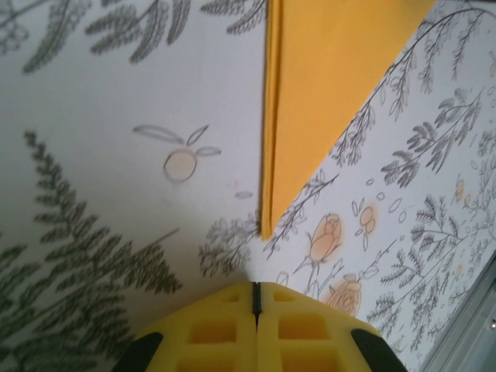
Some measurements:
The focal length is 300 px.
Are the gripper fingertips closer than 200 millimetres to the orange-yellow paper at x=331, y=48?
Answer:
Yes.
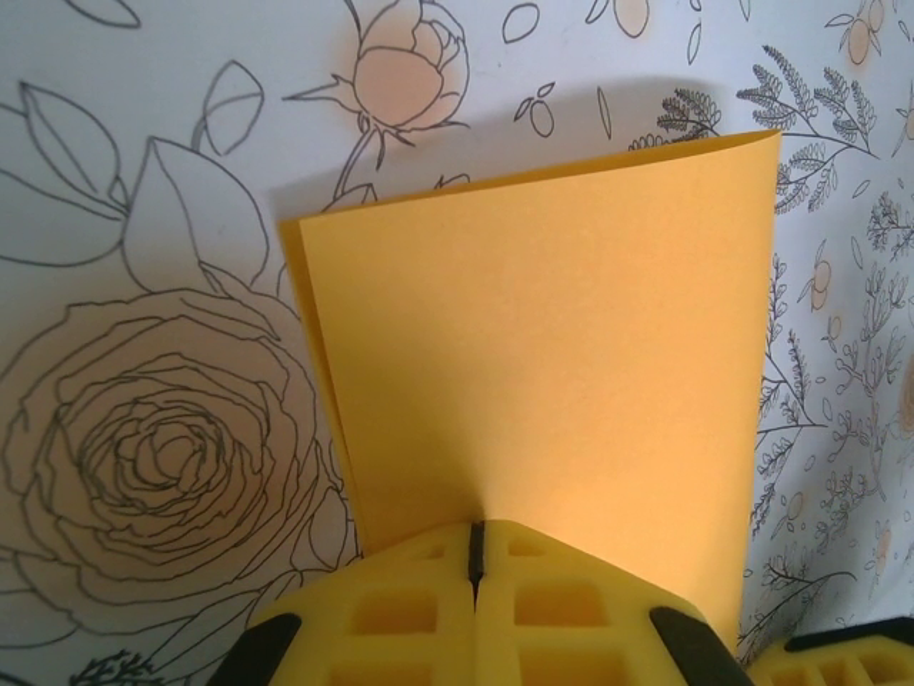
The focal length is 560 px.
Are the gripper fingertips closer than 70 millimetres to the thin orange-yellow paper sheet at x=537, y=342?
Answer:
Yes.
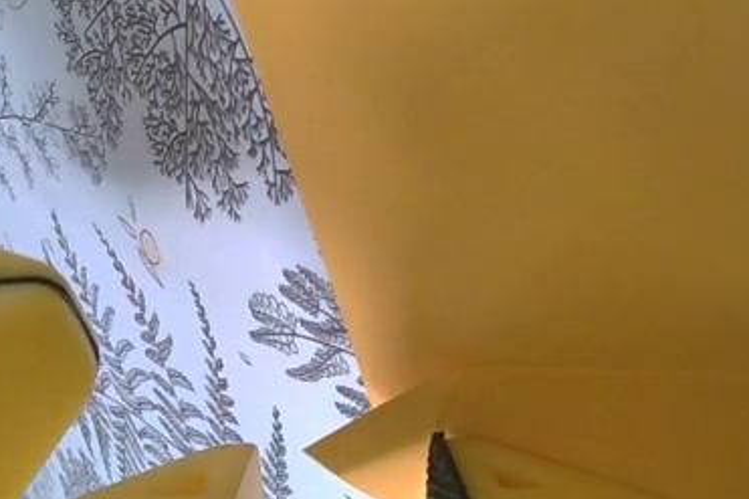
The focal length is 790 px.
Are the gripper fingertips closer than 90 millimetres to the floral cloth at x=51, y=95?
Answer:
No.
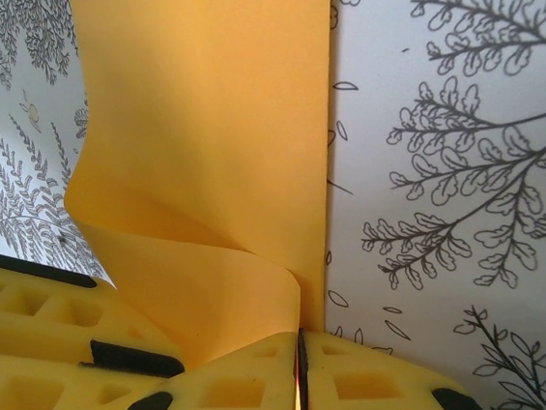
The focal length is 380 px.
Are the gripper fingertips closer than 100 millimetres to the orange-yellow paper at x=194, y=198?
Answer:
Yes.
